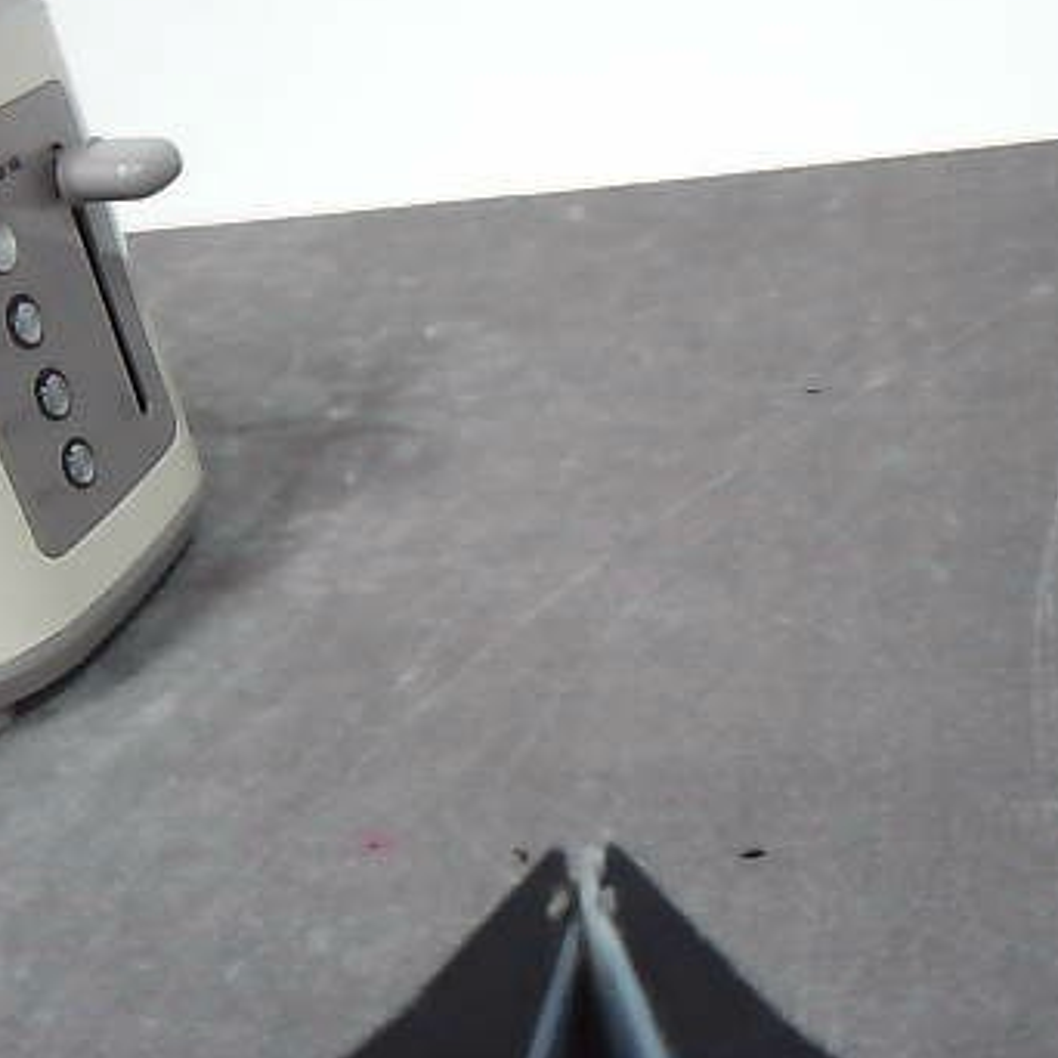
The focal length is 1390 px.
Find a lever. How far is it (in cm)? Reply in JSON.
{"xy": [103, 168], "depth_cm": 37.1}
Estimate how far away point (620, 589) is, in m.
0.408
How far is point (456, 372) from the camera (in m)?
0.567
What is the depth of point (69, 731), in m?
0.388
